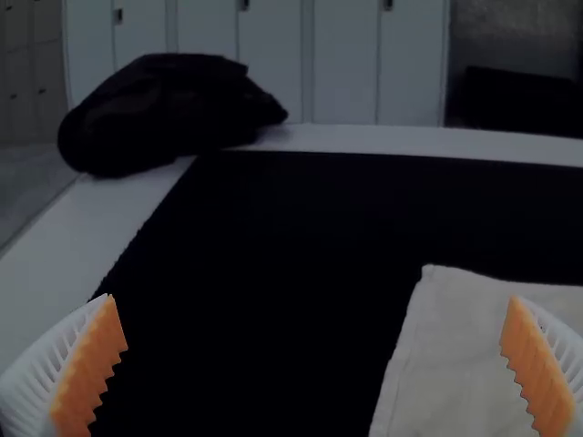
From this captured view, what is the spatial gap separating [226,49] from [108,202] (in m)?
2.76

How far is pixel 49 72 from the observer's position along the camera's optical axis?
3.19 metres

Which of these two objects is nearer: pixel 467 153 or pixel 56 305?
pixel 56 305

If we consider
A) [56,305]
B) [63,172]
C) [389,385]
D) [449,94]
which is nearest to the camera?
[389,385]

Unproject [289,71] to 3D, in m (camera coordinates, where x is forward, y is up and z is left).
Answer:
(3.255, 1.055, 0.194)

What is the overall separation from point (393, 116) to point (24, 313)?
317.8 centimetres

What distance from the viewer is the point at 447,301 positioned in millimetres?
470

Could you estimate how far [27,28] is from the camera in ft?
9.82

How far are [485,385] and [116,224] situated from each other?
503 mm

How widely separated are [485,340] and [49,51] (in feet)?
12.44

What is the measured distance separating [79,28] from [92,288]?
338.0cm

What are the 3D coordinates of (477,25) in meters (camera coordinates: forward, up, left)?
(3.390, 1.557, -1.228)

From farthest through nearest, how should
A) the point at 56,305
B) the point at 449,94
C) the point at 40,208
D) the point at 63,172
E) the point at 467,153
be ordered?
the point at 449,94, the point at 63,172, the point at 40,208, the point at 467,153, the point at 56,305

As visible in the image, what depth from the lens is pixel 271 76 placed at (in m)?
3.27

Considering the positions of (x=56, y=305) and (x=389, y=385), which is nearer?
(x=389, y=385)

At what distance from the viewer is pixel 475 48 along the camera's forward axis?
3477 mm

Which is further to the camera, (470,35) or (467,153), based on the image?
(470,35)

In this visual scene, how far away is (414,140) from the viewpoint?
97.8 centimetres

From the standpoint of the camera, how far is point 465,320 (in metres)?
0.44

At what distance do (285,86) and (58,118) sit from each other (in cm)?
183.3

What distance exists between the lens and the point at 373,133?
102.2cm

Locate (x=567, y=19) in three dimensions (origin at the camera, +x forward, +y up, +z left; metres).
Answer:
(3.276, 1.705, -2.041)

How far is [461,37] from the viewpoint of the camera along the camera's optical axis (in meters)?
3.44
